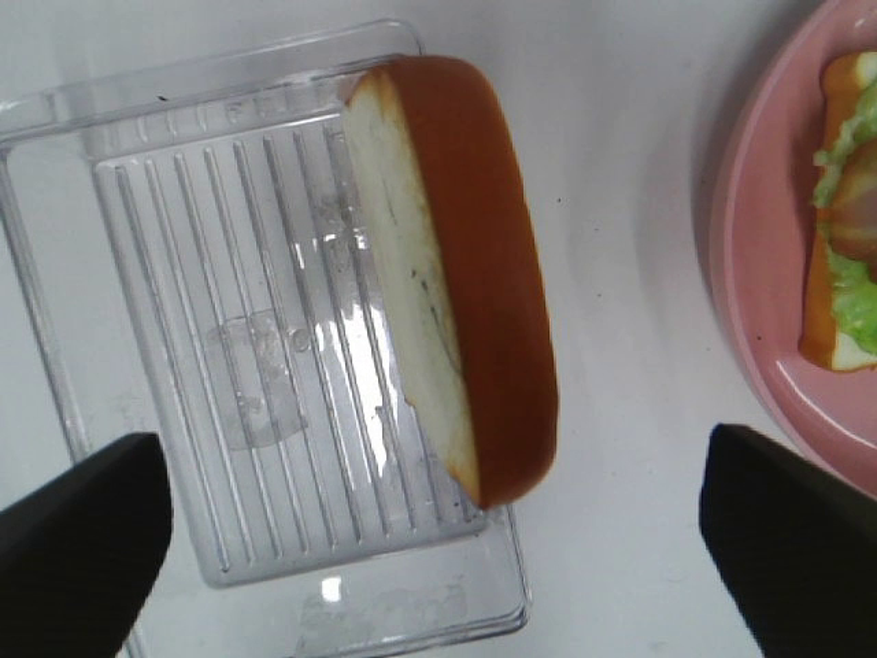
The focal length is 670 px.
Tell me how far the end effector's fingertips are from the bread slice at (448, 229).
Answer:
0.04 metres
